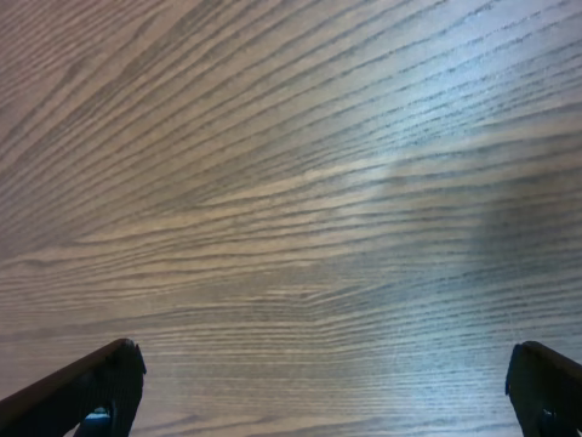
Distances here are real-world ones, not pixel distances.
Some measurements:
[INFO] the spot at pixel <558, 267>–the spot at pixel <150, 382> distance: 0.319 meters
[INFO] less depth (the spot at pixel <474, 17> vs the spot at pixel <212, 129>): the spot at pixel <474, 17>
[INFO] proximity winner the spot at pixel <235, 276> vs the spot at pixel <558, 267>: the spot at pixel <558, 267>
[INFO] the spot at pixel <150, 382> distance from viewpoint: 0.344 meters
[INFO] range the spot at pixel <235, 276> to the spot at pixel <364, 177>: 0.115 meters
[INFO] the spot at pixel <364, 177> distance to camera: 0.217 meters
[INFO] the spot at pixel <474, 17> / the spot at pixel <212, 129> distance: 0.160 meters
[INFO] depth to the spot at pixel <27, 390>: 0.071 meters
